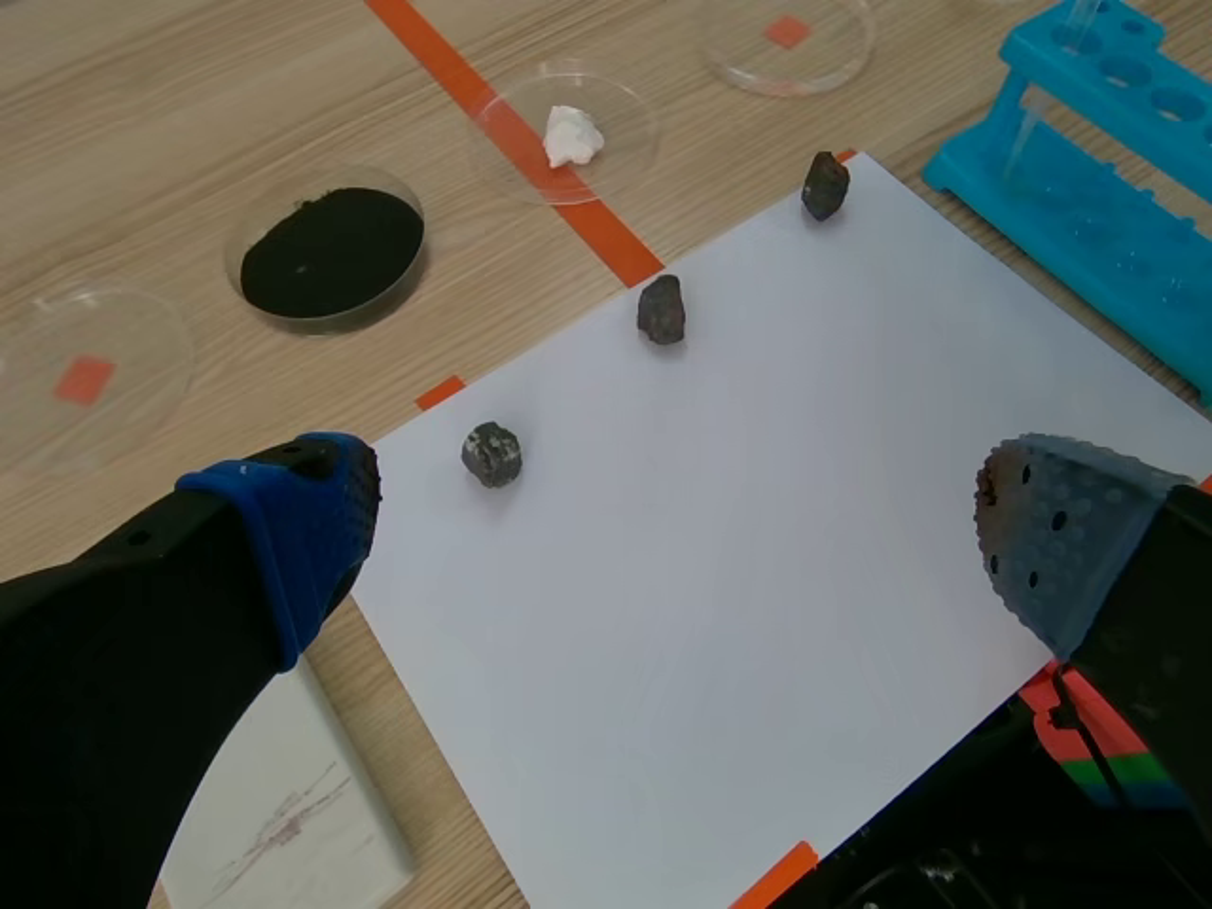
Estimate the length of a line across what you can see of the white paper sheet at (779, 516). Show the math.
Actual span ≈ 17.6 cm
Edges: (677, 347), (930, 764)
Span in the image = √((930 − 677)² + (764 − 347)²) = 488 px
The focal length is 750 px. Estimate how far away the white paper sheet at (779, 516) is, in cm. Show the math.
Depth = focal length × actual span ÷ span in the image = 750 × 17.6 ÷ 488 = 27.0 cm
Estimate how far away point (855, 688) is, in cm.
24.4
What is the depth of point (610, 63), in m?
0.387
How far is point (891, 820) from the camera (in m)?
0.226
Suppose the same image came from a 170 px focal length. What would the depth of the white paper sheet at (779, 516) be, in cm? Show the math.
Depth = focal length × actual span ÷ span in the image = 170 × 17.6 ÷ 488 = 6.1 cm
